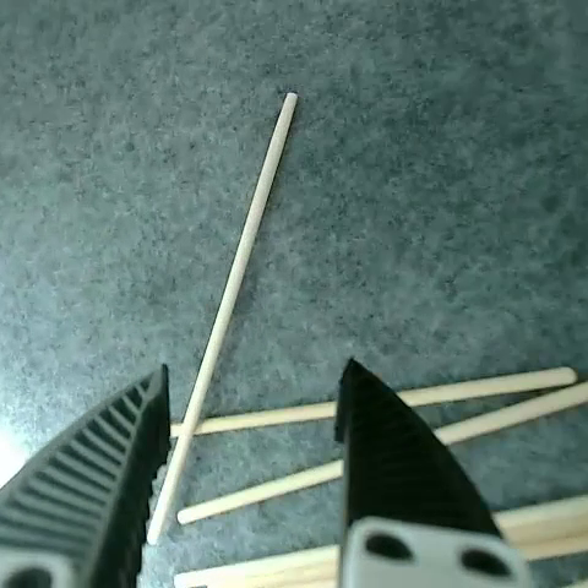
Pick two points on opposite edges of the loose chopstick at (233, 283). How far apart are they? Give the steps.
Real span ~ 20.1 cm
Edges: (151, 543), (293, 94)
Span in the image = sqrt((293 - 151)**2 + (543 - 94)**2) = 471 px
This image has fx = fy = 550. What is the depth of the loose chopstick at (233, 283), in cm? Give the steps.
Distance = focal length * real span / span in the image = 550 * 20.1 / 471 = 23.5 cm
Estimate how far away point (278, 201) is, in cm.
22.8
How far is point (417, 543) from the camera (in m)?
0.08
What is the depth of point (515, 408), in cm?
19.6
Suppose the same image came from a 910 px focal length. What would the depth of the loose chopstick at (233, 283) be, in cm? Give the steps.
Distance = focal length * real span / span in the image = 910 * 20.1 / 471 = 38.8 cm
